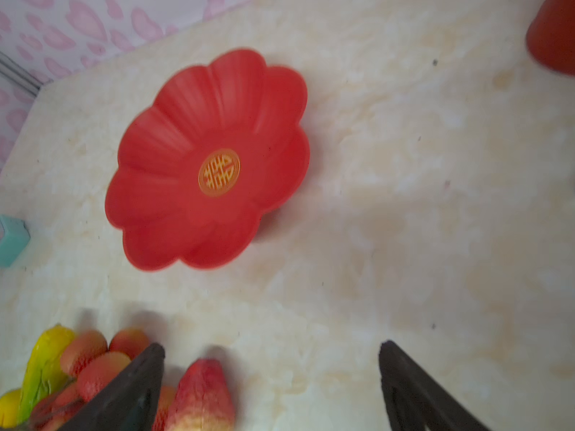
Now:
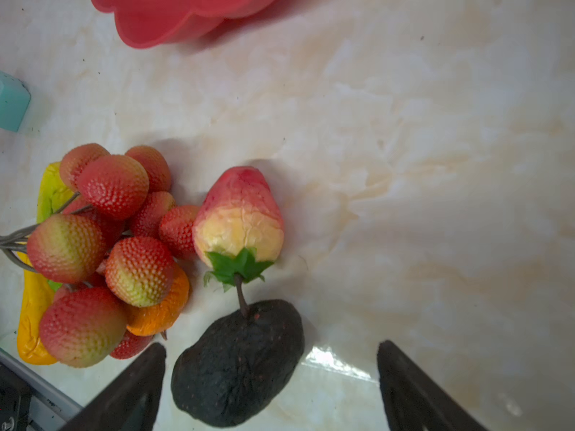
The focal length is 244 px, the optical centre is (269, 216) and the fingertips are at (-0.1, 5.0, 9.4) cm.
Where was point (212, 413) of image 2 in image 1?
out of view
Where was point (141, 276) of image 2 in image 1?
out of view
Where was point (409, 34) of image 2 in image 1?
[316, 279]
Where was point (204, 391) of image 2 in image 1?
out of view
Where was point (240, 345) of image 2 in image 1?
out of view
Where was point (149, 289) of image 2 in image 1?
out of view
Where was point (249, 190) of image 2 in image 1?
[209, 394]
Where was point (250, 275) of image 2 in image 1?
out of view
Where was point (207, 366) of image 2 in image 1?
out of view
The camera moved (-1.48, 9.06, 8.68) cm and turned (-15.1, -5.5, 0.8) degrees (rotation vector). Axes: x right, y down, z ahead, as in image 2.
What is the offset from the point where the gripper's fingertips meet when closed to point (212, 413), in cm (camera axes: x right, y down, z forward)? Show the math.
In image 1: out of view, so can't triangulate
Estimated depth ≈ 11.2 cm
Right of the camera ≈ -2.6 cm
Down from the camera ≈ 8.5 cm
From the fingertips = (right, down, depth) - fingertips = (-2.6, 8.5, 11.2) - (-0.1, 5.0, 9.4) = (-2.5, 3.5, 1.8) cm
If I closed now, would that point be between the fingertips? no
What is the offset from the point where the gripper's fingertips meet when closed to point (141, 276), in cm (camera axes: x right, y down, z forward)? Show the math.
In image 1: out of view, so can't triangulate
Estimated depth ≈ 13.1 cm
Right of the camera ≈ -6.9 cm
Down from the camera ≈ 3.0 cm
From the fingertips = (right, down, depth) - fingertips = (-6.9, 3.0, 13.1) - (-0.1, 5.0, 9.4) = (-6.8, -2.0, 3.7) cm
If I closed now, would that point be between the fingertips? no
